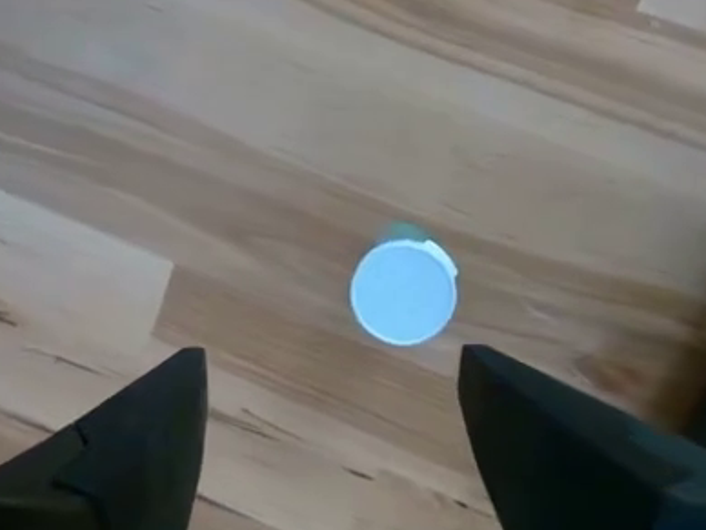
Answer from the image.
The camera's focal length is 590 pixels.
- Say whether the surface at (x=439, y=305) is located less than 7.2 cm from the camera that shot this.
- No.
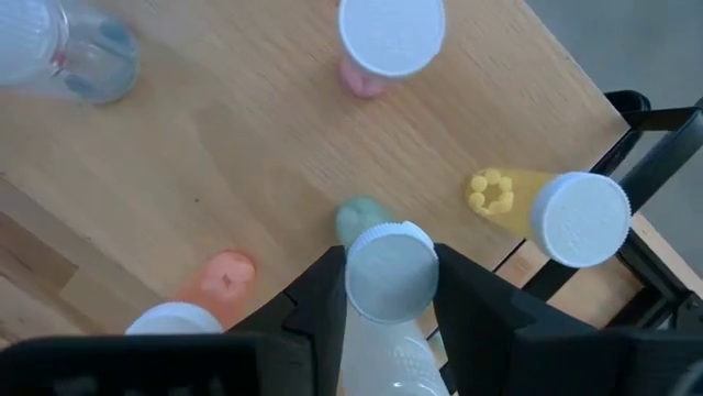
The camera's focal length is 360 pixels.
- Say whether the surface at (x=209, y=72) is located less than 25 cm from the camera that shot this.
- Yes.
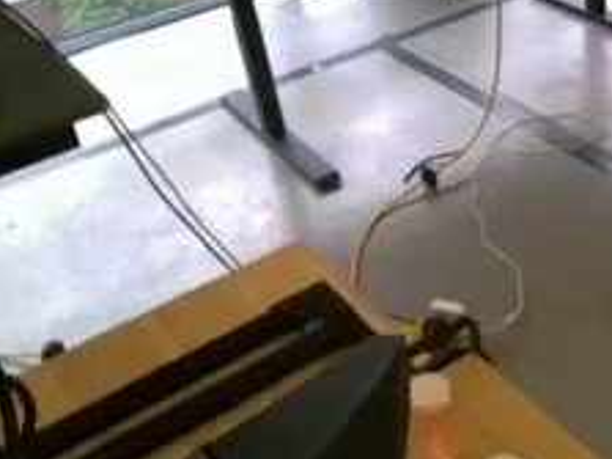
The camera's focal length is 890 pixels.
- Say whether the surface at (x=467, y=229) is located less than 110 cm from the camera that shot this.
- No.
